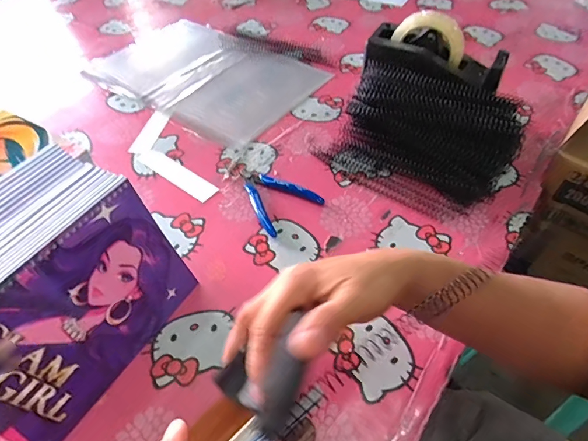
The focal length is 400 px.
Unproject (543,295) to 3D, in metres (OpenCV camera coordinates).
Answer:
(0.195, 0.058, 0.312)

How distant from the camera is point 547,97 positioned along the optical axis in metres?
0.648

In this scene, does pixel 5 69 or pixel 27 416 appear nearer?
pixel 27 416

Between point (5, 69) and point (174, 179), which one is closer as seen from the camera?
point (174, 179)

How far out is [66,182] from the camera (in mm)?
349

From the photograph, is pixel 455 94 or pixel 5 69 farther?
pixel 5 69

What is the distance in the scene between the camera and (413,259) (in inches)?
10.89

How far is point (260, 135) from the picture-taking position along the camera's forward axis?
1.980 ft

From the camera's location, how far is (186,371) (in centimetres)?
38.0

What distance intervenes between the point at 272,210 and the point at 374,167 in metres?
0.155

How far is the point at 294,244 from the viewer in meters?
0.474

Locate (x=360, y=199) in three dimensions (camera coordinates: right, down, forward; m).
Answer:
(0.086, -0.028, 0.518)

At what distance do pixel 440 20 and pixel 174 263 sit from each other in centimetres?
47.7

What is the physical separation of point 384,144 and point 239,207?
218 mm

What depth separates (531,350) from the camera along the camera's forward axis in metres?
0.310

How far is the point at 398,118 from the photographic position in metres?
0.530

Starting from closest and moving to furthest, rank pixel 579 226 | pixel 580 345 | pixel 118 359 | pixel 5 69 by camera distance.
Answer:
pixel 580 345
pixel 118 359
pixel 579 226
pixel 5 69

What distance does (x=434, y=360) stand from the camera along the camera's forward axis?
1.261 feet

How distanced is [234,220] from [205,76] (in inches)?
13.67

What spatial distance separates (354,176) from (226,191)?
6.83 inches

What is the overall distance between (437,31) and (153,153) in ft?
1.449

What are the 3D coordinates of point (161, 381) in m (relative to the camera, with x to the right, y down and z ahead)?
(-0.124, 0.151, 0.375)

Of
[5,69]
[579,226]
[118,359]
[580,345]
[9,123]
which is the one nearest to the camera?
[580,345]
